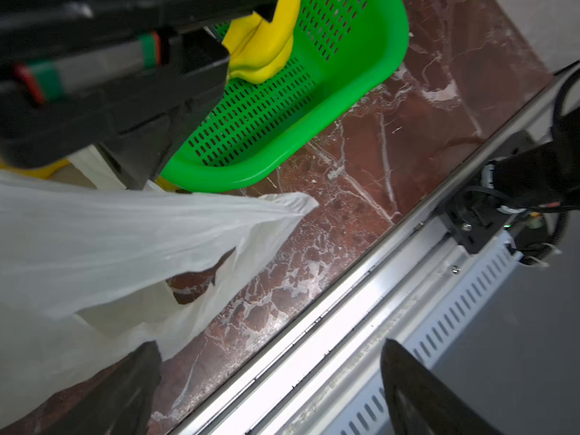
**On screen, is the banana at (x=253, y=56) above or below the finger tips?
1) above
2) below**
1

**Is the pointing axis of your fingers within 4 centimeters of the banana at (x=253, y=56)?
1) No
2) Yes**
1

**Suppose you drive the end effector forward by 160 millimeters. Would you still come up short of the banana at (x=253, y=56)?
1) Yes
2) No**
1

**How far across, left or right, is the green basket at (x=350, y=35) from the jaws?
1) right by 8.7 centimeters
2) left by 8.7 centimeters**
1

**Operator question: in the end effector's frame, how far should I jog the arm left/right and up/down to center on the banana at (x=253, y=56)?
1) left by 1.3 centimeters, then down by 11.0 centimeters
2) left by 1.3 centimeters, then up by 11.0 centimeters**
2

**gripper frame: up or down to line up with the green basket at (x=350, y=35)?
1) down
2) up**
2

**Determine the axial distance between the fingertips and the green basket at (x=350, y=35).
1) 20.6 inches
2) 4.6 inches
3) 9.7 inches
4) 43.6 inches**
3

